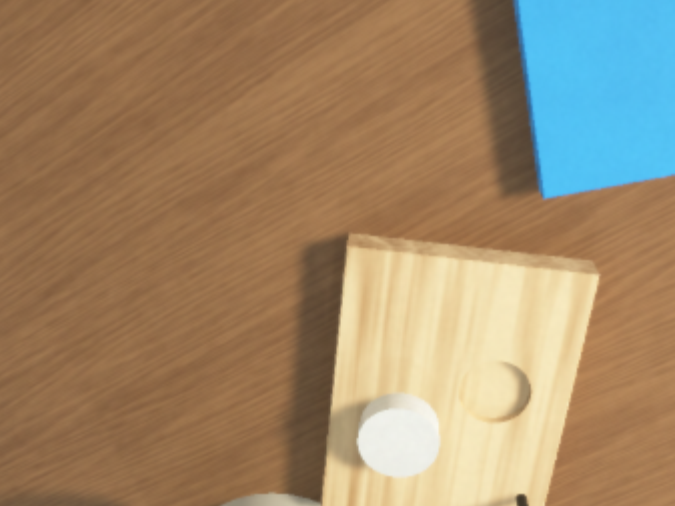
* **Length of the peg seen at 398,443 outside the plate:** 1.1 centimetres
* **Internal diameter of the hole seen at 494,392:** 2.6 centimetres
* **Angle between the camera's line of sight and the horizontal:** 68 degrees
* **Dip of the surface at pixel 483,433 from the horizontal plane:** 2 degrees
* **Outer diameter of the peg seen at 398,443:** 3.0 centimetres
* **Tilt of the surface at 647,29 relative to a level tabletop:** 0 degrees
